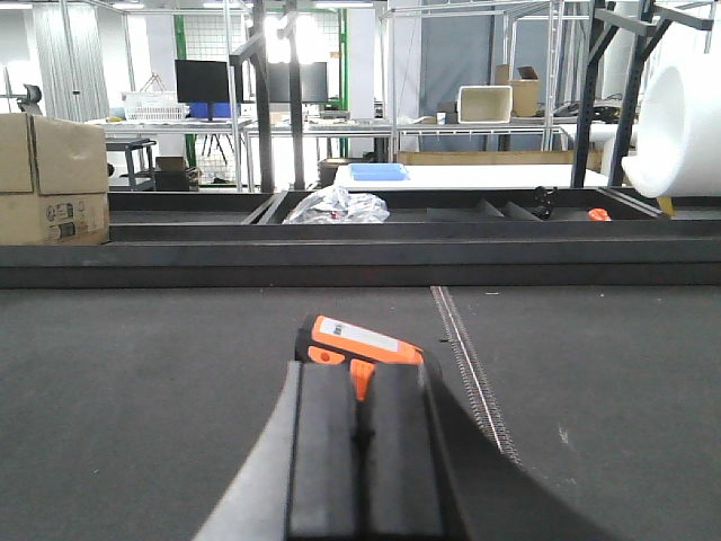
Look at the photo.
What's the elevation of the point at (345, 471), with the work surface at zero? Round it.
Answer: It's 0.29 metres up.
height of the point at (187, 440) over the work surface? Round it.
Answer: Its height is 0.00 metres.
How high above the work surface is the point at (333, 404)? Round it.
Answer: It's 0.30 metres up.
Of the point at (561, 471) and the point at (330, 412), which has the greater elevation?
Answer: The point at (330, 412) is higher.
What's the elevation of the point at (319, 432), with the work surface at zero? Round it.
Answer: It's 0.29 metres up.
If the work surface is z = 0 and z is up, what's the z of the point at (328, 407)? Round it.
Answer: It's 0.30 metres up.
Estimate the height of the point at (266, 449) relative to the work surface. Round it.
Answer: It's 0.29 metres up.
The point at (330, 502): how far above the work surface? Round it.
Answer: It's 0.29 metres up.
